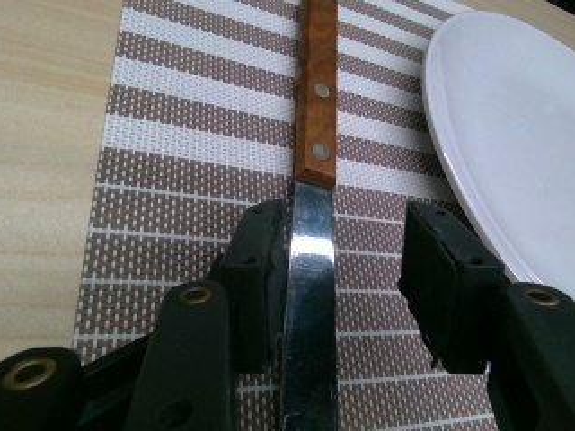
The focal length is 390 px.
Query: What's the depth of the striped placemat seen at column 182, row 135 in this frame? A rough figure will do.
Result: Roughly 0.12 metres.
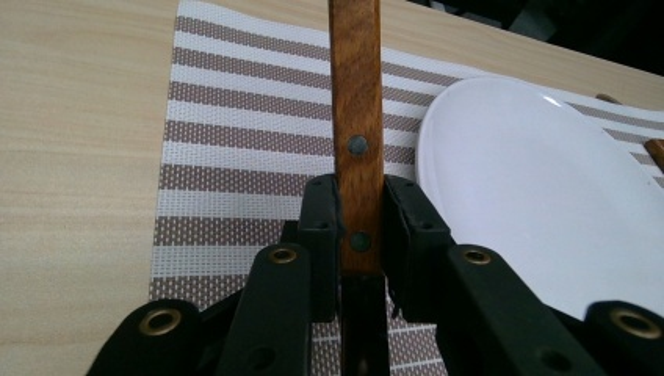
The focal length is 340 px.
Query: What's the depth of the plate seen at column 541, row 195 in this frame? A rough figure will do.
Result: Roughly 0.20 metres.
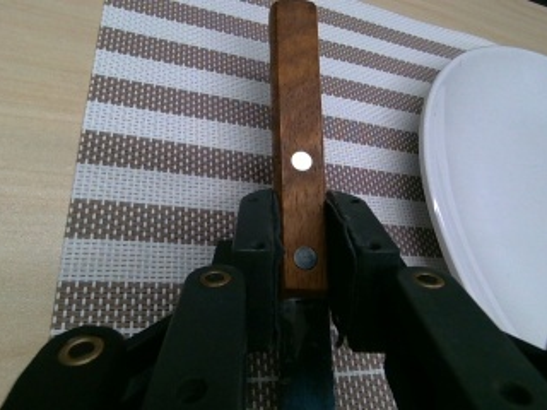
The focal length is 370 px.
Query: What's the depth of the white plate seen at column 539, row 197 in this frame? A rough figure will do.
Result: Roughly 0.16 metres.
